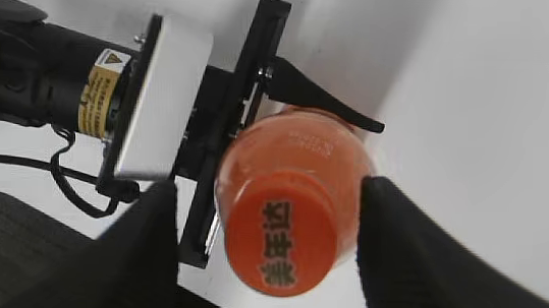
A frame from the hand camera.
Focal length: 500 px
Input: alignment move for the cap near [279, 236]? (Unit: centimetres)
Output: Shift it 0.2 centimeters to the right and 0.4 centimeters down.
